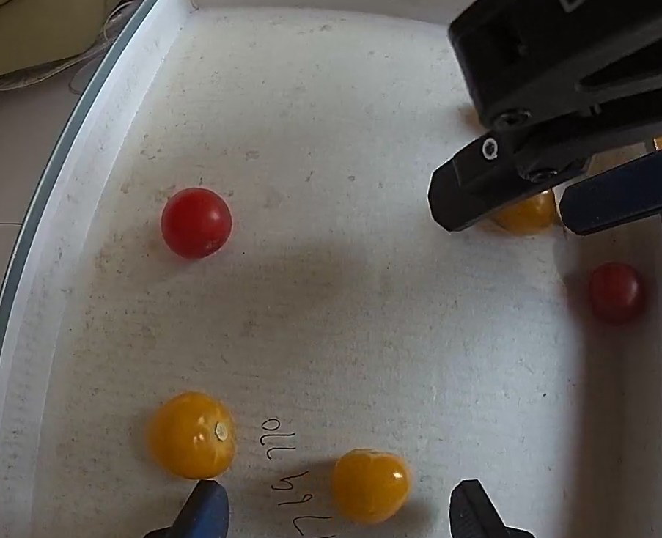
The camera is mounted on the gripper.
**Question:** Depth reading at the white tray at (335,91)? (Unit: millimetres) Format: JSON
**Answer:** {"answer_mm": 179}

**Question:** How far from the red tomato at (615,291) is the spot at (515,346)? (Unit: millimetres) Format: JSON
**Answer:** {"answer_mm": 42}

**Question:** Quick one: the spot at (331,43) nearer the lens than the red tomato at (615,291)? Format: JSON
**Answer:** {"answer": false}

**Question:** What distance separates the spot at (332,346) from the camera? (Unit: millimetres) Format: JSON
**Answer:** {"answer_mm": 135}

**Question:** Could you tell me how far apart the yellow tomato at (369,485) and the spot at (407,455) really are? (Unit: millimetres) Format: JSON
**Answer:** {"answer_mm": 24}

**Question:** Please determine how far apart the white tray at (335,91) and the spot at (464,211) are. (Unit: millimetres) Format: JSON
**Answer:** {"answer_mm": 92}

**Question:** Estimate the camera's range to the yellow tomato at (369,485). (Unit: millimetres) Format: JSON
**Answer:** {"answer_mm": 103}

**Question:** the depth at the spot at (500,469)? (Unit: millimetres) Format: JSON
**Answer:** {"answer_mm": 121}

